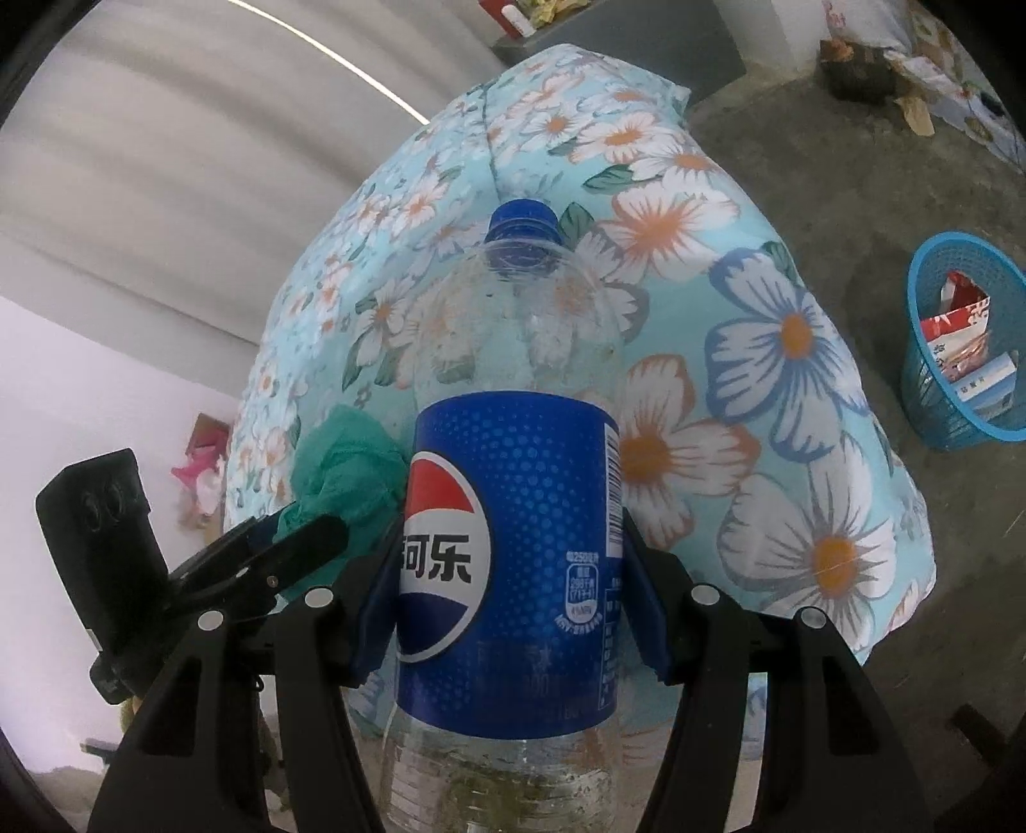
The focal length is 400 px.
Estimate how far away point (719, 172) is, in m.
0.126
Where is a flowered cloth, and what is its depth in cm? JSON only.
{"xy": [760, 466], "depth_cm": 9.2}
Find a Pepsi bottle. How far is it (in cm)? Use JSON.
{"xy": [504, 733], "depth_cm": 6.4}
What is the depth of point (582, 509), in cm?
8.4
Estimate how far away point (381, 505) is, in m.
0.161
